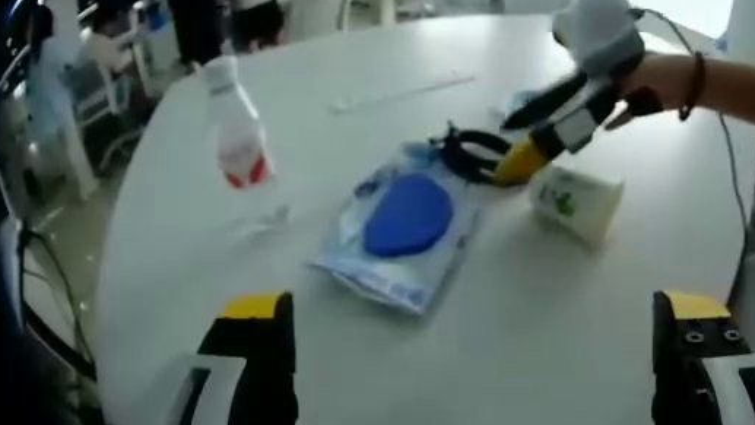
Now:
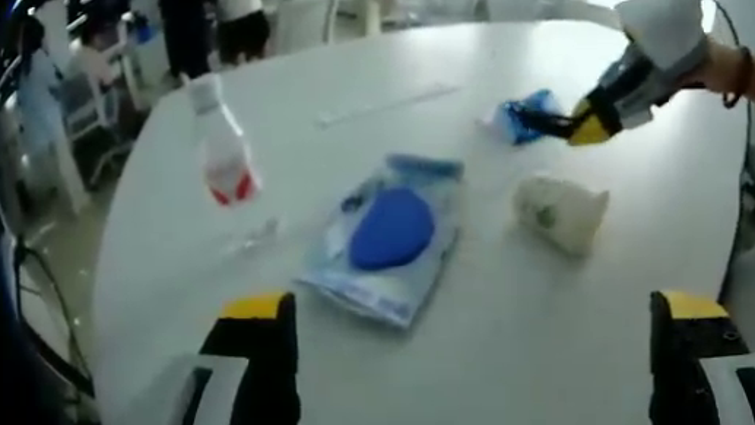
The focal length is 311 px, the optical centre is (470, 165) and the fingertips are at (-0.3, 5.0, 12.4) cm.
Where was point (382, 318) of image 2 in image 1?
[396, 304]
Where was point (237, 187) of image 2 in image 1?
[251, 170]
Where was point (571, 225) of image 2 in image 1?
[587, 215]
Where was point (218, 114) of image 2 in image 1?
[233, 96]
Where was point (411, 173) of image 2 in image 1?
[426, 160]
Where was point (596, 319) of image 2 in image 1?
[610, 311]
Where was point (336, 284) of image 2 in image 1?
[350, 269]
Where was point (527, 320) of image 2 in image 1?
[542, 310]
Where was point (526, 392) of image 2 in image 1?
[539, 382]
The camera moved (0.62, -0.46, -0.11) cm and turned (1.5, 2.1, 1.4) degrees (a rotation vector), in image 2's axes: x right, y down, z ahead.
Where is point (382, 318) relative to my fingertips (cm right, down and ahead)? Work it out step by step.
Same point in image 1: (396, 304)
Lens distortion: too large to triangulate
Depth: about 20.7 cm
Right of the camera: about -6.7 cm
Down from the camera: about 11.5 cm
Offset = (right, down, depth) - fingertips = (-6.7, 11.5, 20.7) - (-0.3, 5.0, 12.4) = (-6.4, 6.5, 8.3) cm
Between the fingers? no
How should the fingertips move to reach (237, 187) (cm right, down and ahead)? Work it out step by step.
Same point in image 1: (251, 170)
Lens distortion: too large to triangulate
Depth: about 21.5 cm
Right of the camera: about -20.5 cm
Down from the camera: about 1.9 cm
Offset = (right, down, depth) - fingertips = (-20.5, 1.9, 21.5) - (-0.3, 5.0, 12.4) = (-20.2, -3.1, 9.1) cm
Between the fingers? no
